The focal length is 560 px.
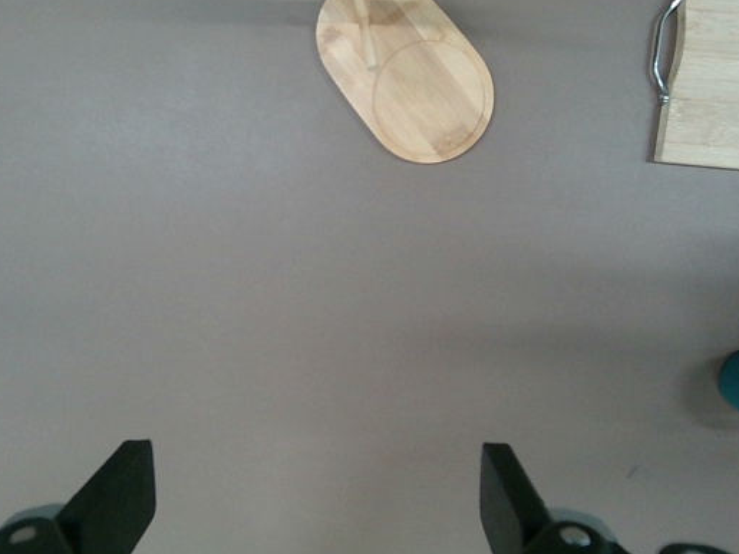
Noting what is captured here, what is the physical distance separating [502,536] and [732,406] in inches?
26.10

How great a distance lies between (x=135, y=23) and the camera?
58.7 cm

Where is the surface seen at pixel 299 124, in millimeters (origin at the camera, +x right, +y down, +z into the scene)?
(-77, -168, 605)

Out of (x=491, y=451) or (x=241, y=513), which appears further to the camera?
(x=241, y=513)

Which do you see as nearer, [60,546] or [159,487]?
[60,546]

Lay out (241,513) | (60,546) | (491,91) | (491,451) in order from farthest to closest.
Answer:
(241,513), (491,91), (491,451), (60,546)

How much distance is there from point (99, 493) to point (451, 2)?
0.594m

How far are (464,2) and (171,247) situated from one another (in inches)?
16.47

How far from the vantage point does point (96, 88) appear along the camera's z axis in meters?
0.598

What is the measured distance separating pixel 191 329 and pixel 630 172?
0.524 m

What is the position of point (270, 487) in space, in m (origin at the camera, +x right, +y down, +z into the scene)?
(-0.120, 0.254, 0.671)

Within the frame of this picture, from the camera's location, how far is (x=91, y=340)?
2.107ft

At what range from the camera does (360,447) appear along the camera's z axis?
66.3 centimetres

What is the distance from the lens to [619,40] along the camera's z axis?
59.2 centimetres

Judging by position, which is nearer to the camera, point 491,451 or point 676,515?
point 491,451

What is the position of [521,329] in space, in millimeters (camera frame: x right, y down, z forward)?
(173, 60, 641)

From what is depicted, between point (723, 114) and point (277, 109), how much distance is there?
474 millimetres

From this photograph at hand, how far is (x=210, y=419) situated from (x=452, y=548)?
1.094 feet

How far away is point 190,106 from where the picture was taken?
602 mm

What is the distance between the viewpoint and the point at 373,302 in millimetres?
636

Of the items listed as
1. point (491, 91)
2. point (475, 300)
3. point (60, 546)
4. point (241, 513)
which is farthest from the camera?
point (241, 513)

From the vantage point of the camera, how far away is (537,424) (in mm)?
660

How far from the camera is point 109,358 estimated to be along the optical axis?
0.646 meters
